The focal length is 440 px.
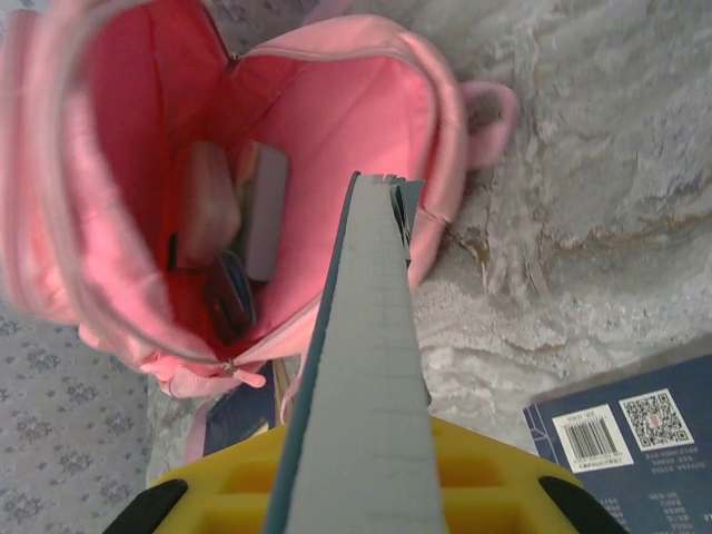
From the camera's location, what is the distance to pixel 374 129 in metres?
0.353

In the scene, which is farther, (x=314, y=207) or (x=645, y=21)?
(x=314, y=207)

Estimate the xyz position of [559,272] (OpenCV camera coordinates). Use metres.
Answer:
(0.125, 0.003, 0.269)

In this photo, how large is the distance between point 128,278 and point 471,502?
262mm

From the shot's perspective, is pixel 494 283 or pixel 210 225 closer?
pixel 494 283

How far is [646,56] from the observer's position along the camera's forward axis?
0.822 feet

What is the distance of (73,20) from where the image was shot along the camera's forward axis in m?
0.228

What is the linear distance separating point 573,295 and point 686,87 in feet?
0.417

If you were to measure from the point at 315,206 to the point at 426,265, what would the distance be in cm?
12.6

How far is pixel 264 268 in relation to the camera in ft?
1.365

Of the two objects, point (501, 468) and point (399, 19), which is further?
point (399, 19)

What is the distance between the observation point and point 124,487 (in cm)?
75.1

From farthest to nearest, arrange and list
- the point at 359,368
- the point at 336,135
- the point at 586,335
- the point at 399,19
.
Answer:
the point at 399,19 → the point at 336,135 → the point at 586,335 → the point at 359,368

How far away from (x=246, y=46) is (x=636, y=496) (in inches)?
23.53

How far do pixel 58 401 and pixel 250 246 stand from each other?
1.951ft

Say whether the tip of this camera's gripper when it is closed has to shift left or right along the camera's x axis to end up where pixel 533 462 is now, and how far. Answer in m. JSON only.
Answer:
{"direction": "right", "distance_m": 0.026}

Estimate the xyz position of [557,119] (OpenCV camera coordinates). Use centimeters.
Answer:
(13.3, -9.8, 28.5)

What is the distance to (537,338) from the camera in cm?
27.3

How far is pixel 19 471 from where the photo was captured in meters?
0.679

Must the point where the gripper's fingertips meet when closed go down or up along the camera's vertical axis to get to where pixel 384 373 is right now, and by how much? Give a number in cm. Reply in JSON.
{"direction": "up", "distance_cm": 2.1}

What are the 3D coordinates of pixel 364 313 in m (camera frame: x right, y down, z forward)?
(0.001, 0.007, 0.071)

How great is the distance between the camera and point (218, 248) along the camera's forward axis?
0.414 metres

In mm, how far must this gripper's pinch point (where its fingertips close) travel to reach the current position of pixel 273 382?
383

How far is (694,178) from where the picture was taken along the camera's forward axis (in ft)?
0.734

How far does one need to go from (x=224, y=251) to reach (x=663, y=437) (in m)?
0.359

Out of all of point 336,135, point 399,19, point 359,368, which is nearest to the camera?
point 359,368

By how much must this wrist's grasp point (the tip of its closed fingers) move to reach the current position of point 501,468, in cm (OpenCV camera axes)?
(2.1, -0.4, -2.7)
